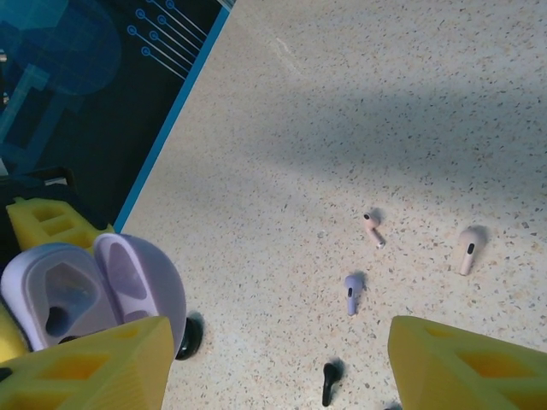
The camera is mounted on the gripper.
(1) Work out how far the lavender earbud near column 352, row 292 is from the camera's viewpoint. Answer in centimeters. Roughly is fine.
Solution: 28 centimeters
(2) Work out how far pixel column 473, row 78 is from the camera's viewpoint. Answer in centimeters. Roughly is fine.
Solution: 29 centimeters
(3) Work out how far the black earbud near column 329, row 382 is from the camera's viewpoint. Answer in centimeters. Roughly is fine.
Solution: 26 centimeters
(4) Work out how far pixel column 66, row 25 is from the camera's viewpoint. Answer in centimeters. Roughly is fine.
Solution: 59 centimeters
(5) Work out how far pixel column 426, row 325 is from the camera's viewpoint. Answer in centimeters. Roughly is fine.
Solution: 8 centimeters
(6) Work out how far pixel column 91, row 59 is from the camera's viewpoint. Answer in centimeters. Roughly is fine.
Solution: 62 centimeters
